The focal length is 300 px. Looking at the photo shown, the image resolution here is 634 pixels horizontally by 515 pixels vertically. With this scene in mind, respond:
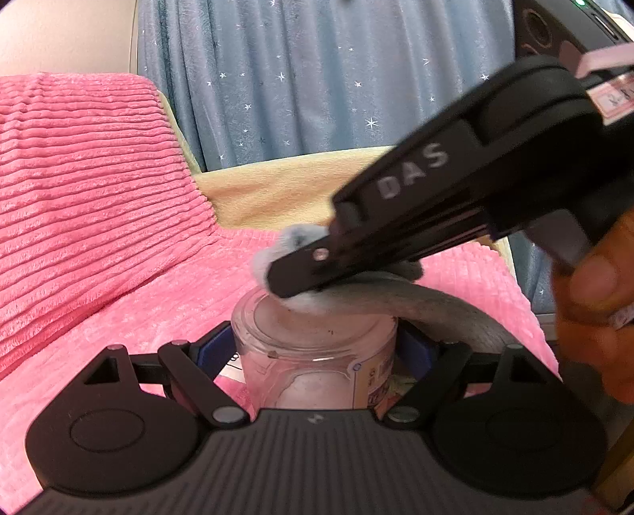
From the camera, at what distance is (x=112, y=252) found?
36.3cm

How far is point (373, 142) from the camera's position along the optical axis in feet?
2.33

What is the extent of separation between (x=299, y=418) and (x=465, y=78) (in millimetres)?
765

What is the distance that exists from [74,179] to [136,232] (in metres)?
0.14

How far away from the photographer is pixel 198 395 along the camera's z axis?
67 mm

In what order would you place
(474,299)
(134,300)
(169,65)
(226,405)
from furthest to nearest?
(169,65)
(134,300)
(474,299)
(226,405)

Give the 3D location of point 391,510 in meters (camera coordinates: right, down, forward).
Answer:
(0.012, 0.042, 0.035)

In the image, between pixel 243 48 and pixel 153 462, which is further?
pixel 243 48

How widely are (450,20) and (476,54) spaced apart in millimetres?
105

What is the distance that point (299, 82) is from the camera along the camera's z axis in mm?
663

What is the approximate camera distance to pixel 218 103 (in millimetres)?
634

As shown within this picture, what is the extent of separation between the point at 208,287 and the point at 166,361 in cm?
30.6

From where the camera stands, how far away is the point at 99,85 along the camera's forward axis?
382 mm

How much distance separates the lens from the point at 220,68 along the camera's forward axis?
0.68m

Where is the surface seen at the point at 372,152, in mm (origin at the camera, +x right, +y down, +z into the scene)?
(91, -173, 470)

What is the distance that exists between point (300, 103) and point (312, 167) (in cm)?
29.4

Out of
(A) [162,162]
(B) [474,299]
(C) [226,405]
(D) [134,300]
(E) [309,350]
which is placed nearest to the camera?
(C) [226,405]

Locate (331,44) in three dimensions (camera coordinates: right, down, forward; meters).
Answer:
(0.035, -0.532, 0.609)

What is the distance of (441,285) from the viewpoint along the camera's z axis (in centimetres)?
31.4

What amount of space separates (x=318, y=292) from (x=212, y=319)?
0.20m

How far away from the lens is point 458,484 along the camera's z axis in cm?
3.8

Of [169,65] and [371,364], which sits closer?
[371,364]

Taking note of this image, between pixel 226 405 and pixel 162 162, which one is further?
pixel 162 162
